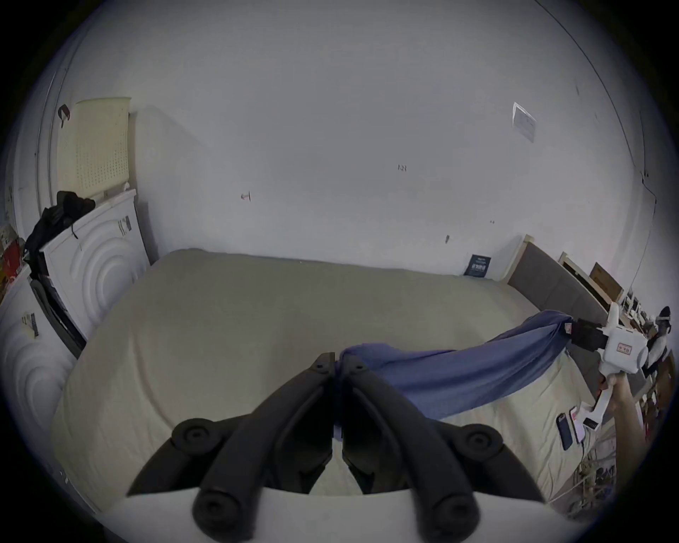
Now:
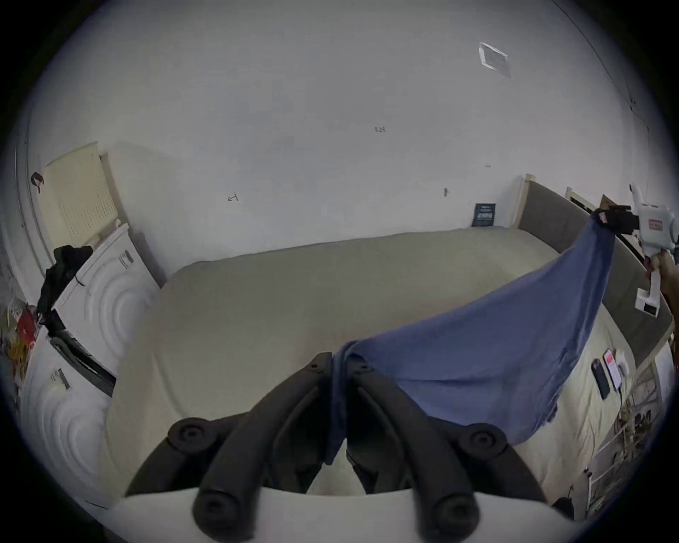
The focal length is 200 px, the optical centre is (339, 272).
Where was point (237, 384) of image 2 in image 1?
[214, 381]
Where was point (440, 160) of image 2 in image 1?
[448, 208]
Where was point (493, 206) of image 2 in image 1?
[488, 259]
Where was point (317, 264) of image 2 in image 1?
[312, 281]
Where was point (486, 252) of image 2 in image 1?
[473, 302]
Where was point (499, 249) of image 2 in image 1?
[485, 300]
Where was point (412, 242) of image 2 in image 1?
[406, 280]
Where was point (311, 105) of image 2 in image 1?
[344, 128]
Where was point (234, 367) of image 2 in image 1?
[214, 364]
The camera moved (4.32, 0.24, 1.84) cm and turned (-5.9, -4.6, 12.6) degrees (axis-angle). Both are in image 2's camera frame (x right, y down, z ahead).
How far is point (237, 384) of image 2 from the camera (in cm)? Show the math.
Match in image 1: (214, 381)
Lens distortion: too large to triangulate
Depth by eye: about 39.4 cm
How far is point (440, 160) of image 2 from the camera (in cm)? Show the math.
Match in image 1: (448, 208)
Lens distortion: too large to triangulate
Depth by eye: about 73.7 cm
